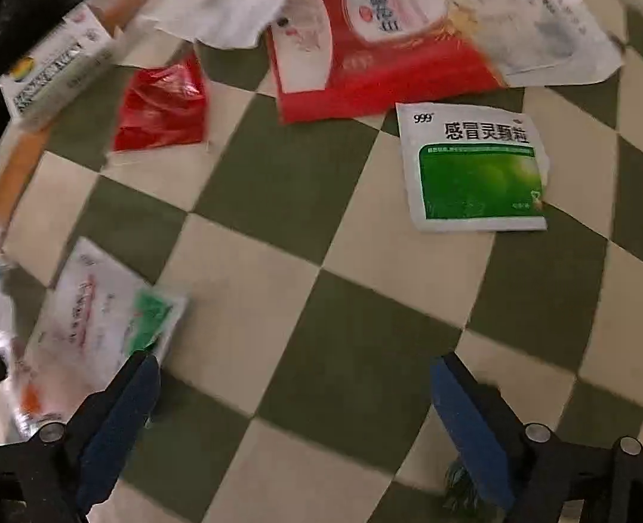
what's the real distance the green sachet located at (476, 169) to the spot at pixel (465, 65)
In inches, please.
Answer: That's roughly 2.6 inches.
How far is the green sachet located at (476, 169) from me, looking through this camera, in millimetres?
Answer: 174 millimetres, roughly.
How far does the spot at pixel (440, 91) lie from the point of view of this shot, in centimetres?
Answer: The spot at pixel (440, 91) sits about 18.4 centimetres away.
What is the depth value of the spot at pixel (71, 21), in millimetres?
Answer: About 203 millimetres from the camera.
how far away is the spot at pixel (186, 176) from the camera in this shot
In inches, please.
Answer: I'd estimate 7.7 inches.
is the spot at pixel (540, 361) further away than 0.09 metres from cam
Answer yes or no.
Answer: Yes.
